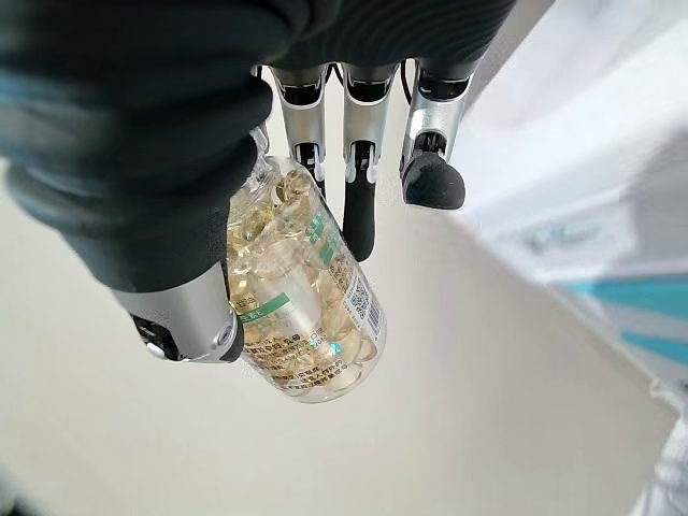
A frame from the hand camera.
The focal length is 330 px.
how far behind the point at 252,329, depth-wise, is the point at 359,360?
0.020 m
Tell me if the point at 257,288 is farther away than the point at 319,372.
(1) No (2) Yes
(1) No
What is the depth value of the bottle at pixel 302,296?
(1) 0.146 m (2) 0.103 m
(2) 0.103 m
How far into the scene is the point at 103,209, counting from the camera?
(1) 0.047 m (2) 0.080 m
(1) 0.047 m
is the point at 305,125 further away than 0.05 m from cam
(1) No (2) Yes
(2) Yes
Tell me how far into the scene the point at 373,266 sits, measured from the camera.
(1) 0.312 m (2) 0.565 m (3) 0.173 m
(2) 0.565 m
